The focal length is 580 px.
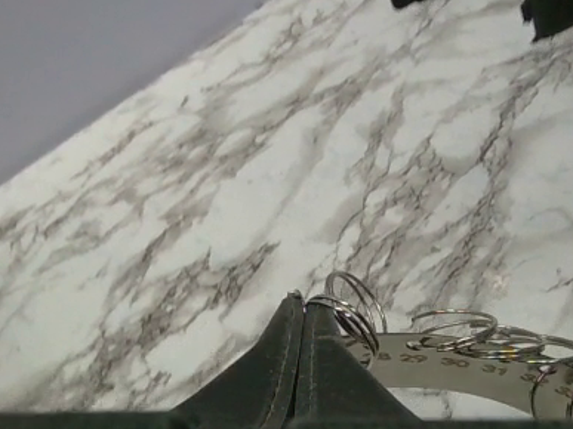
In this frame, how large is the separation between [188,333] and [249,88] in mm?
295

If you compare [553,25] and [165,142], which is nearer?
[553,25]

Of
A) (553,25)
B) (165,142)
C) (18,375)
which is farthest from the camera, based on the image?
(165,142)

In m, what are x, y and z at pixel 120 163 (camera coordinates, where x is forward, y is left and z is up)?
(0.587, 0.162, 0.050)

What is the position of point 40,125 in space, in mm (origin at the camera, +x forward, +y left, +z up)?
(640, 260, 94)

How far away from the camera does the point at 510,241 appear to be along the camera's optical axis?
372 millimetres

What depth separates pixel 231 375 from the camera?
0.313 ft

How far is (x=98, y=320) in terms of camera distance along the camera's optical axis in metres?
0.44

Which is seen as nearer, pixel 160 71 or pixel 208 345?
pixel 208 345

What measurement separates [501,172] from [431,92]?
124mm

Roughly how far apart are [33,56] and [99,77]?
0.238ft

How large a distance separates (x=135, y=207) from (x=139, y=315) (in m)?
0.13

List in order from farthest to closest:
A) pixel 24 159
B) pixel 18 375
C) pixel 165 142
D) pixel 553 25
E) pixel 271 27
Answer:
pixel 271 27 → pixel 24 159 → pixel 165 142 → pixel 18 375 → pixel 553 25

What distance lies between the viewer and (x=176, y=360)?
394 mm

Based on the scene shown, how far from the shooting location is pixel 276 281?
41.4cm

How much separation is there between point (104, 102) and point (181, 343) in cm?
36.8

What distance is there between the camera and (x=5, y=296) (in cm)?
50.0

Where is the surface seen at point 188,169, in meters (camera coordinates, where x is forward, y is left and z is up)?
(0.543, 0.089, 0.041)

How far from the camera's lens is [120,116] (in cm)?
65.2

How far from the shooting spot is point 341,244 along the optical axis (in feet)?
1.37

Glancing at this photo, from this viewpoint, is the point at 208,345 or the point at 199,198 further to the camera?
the point at 199,198

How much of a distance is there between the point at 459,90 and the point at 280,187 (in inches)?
6.97

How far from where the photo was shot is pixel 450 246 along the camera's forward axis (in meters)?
0.38
